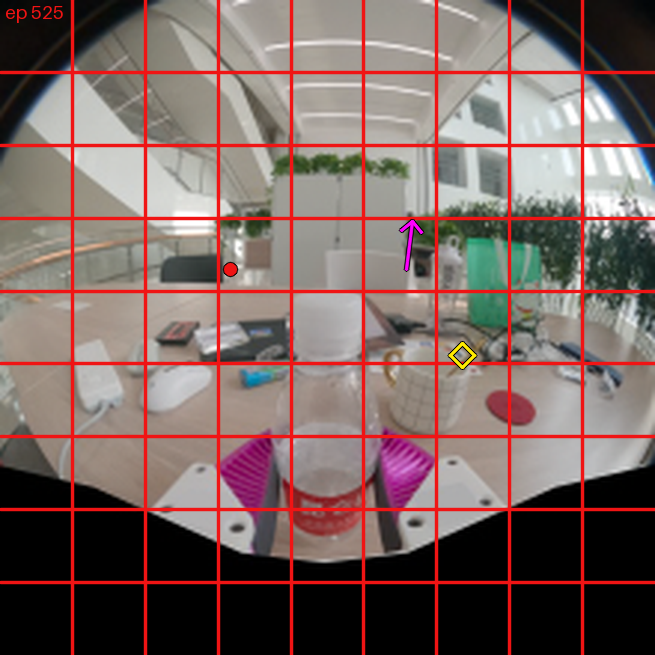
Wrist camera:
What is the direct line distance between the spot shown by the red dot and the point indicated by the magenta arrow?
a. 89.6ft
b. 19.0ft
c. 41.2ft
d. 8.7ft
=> d. 8.7ft
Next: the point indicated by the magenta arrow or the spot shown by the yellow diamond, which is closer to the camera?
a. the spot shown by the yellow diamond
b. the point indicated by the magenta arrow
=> a. the spot shown by the yellow diamond
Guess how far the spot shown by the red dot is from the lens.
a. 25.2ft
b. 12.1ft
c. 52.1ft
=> b. 12.1ft
